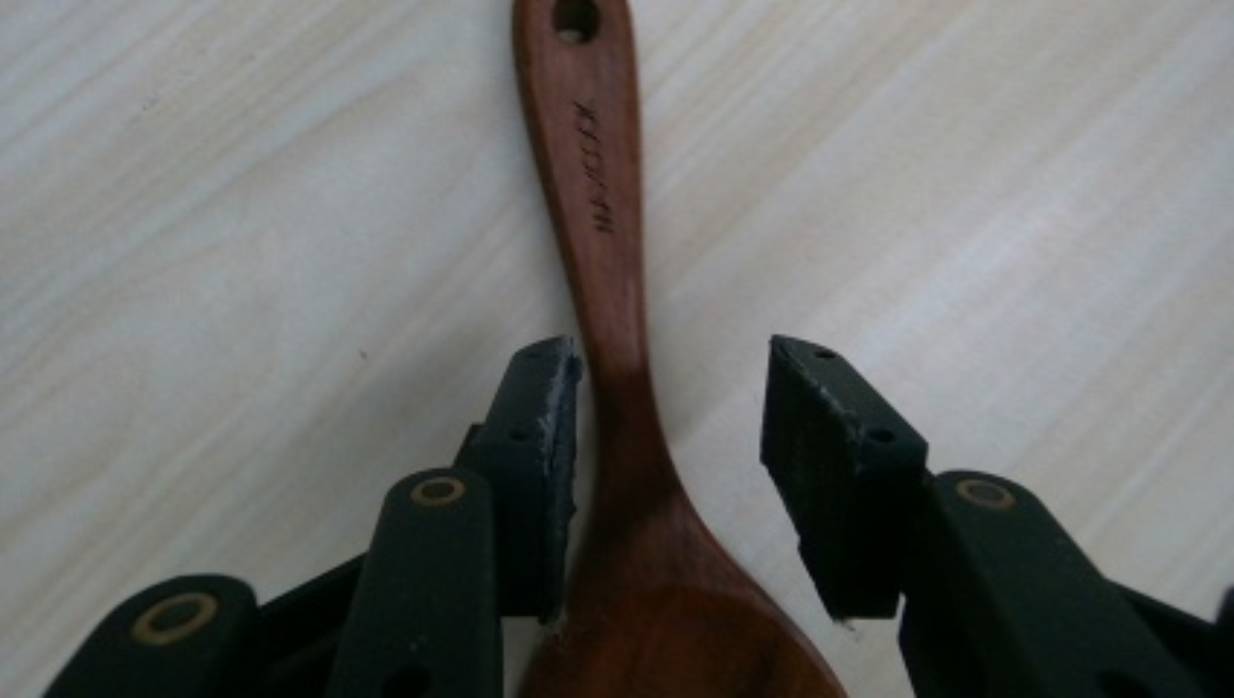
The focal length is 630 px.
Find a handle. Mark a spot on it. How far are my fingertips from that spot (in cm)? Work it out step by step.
Where the fingertips would meet: pixel (671, 391), depth ~ 11.4 cm
Handle: pixel (571, 33), depth ~ 13.2 cm
Ahead = object depth - fingertip depth = 13.2 - 11.4 = 1.8 cm
Right of the fingertips ~ -1.9 cm
Down from the fingertips ~ -7.4 cm
Distance = sqrt(ahead**2 + right**2 + down**2) = sqrt(1.8**2 + (-1.9)**2 + (-7.4)**2) = 7.8 cm
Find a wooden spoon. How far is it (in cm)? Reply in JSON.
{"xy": [673, 632], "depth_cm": 10.4}
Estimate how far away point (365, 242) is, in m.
0.129
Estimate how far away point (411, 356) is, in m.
0.130
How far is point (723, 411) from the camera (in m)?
0.136
